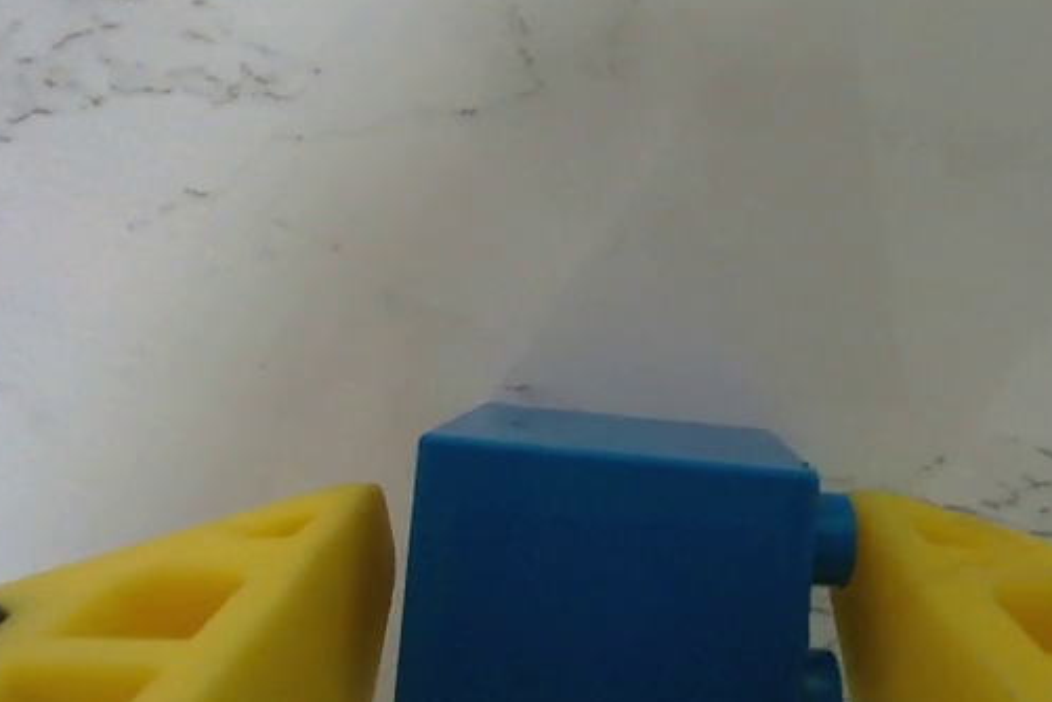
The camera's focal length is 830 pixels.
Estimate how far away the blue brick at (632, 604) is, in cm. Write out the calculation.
Actual span ≈ 3.9 cm
Endpoints: (406, 583), (807, 621)
Span in the image = sqrt((807 - 406)^2 + (621 - 583)^2) = 403 px
Depth = focal length * actual span / span in the image = 830 * 3.9 / 403 = 8.0 cm
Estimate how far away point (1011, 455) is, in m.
0.106
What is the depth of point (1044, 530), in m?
0.105
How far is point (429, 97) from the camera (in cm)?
11.2
